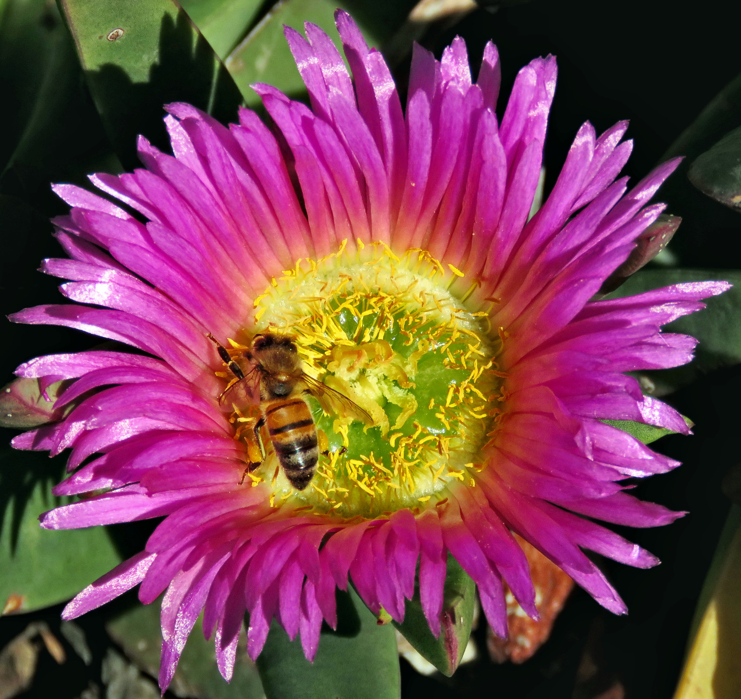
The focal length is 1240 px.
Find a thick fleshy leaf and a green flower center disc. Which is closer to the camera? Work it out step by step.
Thick fleshy leaf: pixel (449, 621), depth ≈ 9.8 cm
Green flower center disc: pixel (386, 377), depth ≈ 12.3 cm
Depths: 9.8 < 12.3
Answer: thick fleshy leaf
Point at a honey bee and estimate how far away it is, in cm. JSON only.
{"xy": [285, 405], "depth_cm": 10.9}
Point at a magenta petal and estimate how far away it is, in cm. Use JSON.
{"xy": [110, 585], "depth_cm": 10.2}
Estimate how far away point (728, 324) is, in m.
0.12
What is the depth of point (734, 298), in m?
0.12
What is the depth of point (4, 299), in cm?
12.0
